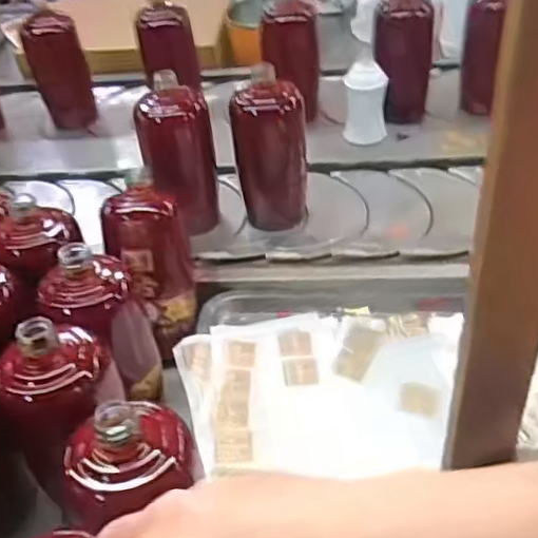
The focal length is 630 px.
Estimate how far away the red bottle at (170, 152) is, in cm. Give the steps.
Edges: (161, 70), (194, 235)
Real size: about 19.6 cm
Size in pixels = sqrt((194 - 161)^2 + (235 - 70)^2) = 168 px
Distance = focal length * real size / size in pixels = 630 * 19.6 / 168 = 73.5 cm
